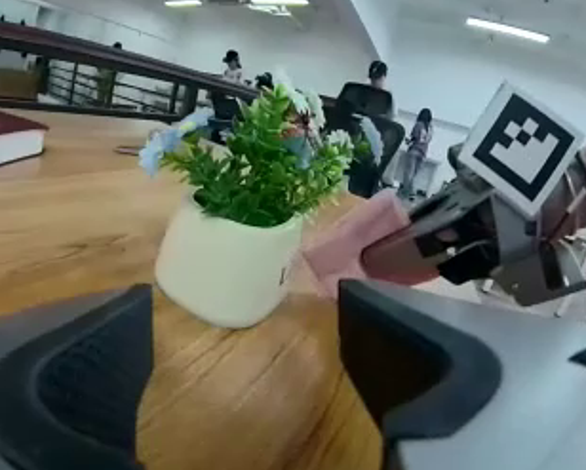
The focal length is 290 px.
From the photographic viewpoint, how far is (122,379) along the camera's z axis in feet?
0.238

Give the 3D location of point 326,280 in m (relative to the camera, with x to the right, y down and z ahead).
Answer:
(0.032, 0.044, 0.289)

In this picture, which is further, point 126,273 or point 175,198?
point 175,198

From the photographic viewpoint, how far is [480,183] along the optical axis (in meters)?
0.190

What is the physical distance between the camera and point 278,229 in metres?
0.198

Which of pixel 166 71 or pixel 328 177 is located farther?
pixel 166 71

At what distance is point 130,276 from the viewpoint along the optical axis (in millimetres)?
213

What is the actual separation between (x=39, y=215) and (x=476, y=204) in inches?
14.63

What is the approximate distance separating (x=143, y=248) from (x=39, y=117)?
59.8 cm

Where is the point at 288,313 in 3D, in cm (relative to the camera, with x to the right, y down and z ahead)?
(-0.3, 6.4, 24.5)

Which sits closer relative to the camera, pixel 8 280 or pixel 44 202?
pixel 8 280

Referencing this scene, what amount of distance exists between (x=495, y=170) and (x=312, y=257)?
0.172 meters

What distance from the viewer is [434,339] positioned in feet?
0.198

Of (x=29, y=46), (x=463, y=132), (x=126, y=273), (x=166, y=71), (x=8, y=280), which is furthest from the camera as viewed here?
(x=463, y=132)

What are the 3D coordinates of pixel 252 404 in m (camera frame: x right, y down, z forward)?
(-0.020, 0.097, 0.161)

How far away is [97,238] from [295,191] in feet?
0.616

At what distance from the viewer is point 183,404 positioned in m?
0.146

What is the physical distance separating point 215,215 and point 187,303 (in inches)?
2.61

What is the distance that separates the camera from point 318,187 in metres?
0.210

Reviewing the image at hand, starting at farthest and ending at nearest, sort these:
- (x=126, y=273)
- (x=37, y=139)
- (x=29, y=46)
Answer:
(x=29, y=46), (x=37, y=139), (x=126, y=273)

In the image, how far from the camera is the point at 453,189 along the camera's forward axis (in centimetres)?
23.8

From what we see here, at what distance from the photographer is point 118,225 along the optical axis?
26.9 centimetres

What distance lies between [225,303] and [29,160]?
365mm
